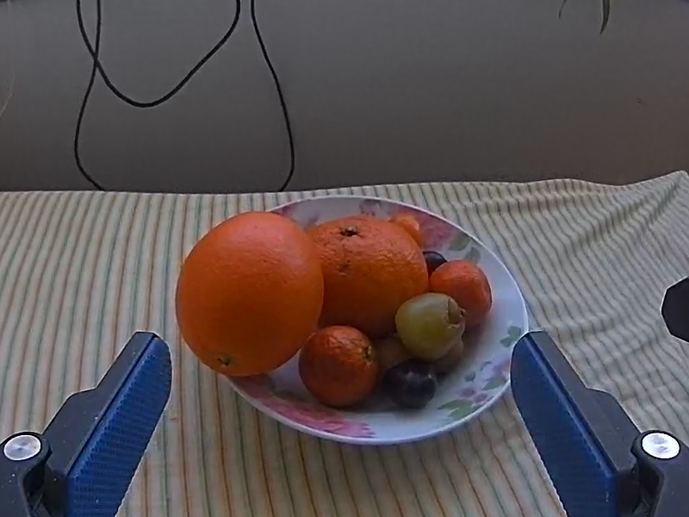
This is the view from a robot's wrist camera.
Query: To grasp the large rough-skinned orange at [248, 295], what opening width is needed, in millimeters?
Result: 63 mm.
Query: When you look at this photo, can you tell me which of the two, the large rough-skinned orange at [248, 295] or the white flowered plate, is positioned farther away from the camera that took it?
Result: The white flowered plate.
